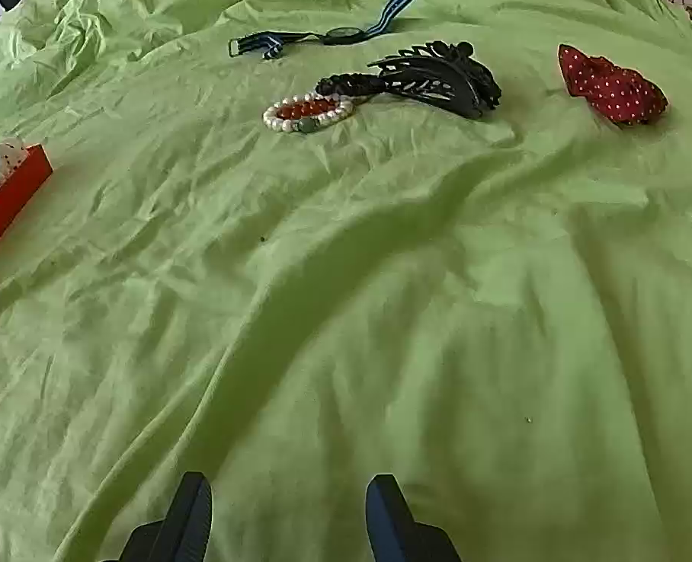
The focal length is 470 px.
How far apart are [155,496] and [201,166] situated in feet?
0.740

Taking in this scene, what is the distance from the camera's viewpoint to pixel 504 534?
0.361ft

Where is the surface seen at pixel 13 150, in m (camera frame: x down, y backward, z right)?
(-0.120, -0.301, -0.261)

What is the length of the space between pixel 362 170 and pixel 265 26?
0.379 metres

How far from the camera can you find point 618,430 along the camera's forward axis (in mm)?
121

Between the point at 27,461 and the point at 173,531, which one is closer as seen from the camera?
the point at 173,531

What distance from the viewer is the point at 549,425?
129 millimetres

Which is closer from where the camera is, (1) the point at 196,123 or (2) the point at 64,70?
(1) the point at 196,123

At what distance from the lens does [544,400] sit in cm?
13.5

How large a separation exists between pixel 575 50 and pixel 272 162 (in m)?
0.223

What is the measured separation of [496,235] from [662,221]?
9.3cm

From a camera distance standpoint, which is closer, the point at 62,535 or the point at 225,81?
the point at 62,535

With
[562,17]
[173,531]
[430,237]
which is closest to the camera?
[173,531]

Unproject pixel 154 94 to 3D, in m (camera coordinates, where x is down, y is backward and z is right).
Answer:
(-0.201, -0.429, -0.188)

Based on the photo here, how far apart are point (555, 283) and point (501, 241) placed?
4.3cm

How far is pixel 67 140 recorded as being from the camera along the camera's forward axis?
402 millimetres

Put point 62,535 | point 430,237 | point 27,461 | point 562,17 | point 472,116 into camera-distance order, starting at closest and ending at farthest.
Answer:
point 62,535 < point 27,461 < point 430,237 < point 472,116 < point 562,17

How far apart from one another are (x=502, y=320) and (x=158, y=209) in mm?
207

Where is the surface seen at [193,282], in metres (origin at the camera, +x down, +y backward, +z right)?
(0.000, -0.206, -0.069)

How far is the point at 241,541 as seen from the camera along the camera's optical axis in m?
0.118

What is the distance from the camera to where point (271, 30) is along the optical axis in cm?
50.7

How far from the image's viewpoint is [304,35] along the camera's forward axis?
481mm

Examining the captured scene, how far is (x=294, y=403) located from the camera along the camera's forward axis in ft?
0.487
